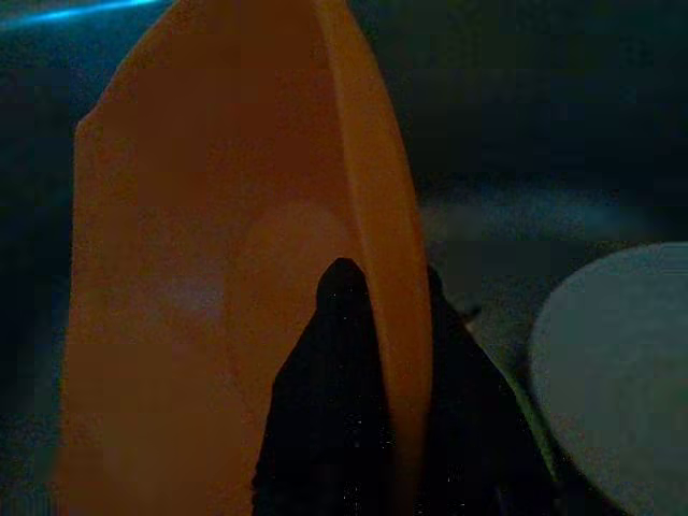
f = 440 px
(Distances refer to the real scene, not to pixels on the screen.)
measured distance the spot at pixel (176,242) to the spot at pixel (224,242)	26 mm
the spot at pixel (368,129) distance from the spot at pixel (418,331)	32 mm
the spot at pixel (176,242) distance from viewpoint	180 mm
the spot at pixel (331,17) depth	74 mm
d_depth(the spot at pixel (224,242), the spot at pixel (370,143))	100 mm
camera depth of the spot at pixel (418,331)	62 mm
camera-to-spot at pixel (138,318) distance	192 mm
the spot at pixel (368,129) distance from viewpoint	68 mm
